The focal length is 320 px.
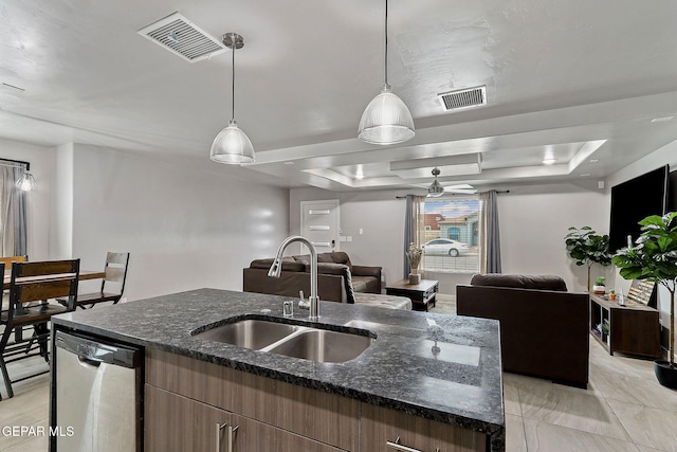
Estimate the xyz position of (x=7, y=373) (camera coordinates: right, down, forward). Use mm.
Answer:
(-2808, 1249, 2740)

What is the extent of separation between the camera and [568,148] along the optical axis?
438cm

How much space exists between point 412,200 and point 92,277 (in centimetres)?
557

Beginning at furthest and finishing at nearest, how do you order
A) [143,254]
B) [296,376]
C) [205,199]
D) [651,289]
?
[205,199], [143,254], [651,289], [296,376]

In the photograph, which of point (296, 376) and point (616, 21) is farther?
point (616, 21)

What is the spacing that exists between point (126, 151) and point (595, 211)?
24.7ft

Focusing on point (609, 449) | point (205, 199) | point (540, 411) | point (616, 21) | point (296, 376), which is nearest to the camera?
point (296, 376)

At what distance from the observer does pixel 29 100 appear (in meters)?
2.74

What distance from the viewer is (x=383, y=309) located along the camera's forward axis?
1.79 metres

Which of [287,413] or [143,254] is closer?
[287,413]

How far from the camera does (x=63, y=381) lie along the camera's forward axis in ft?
5.02

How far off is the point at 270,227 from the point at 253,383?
661 centimetres

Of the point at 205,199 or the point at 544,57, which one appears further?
the point at 205,199

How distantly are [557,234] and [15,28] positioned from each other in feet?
23.6

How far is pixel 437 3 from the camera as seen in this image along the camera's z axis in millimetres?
1563

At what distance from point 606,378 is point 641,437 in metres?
1.03

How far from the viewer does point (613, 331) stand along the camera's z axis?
3562mm

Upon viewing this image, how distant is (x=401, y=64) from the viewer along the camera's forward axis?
2127mm

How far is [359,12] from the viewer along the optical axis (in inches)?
64.3

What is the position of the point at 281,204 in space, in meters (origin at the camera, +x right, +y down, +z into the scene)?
(-1.40, -0.52, 7.95)

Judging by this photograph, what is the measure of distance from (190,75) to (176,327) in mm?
1816

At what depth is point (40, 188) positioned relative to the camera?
13.6 feet

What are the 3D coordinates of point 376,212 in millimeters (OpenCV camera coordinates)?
(858, -314, 7371)
